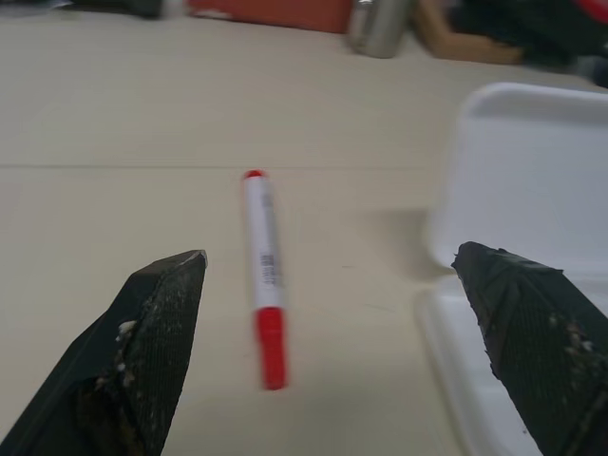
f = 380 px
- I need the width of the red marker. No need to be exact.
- 16 mm
